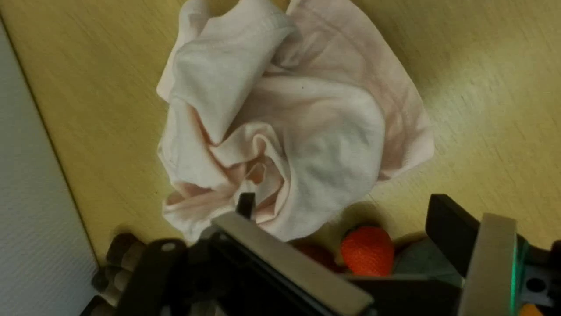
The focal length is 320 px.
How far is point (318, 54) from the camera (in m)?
0.233
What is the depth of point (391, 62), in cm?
22.8
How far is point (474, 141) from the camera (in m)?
0.255
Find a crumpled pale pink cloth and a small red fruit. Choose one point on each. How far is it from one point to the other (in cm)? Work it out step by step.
Crumpled pale pink cloth: at (324, 114), depth ≈ 21.2 cm
Small red fruit: at (368, 251), depth ≈ 27.9 cm
Offset across the image ≈ 11.9 cm
Depth offset = 27.9 − 21.2 = 6.7 cm
Distance = √(offset across the image² + depth offset²) = √(11.9² + 6.7²) = 13.7 cm
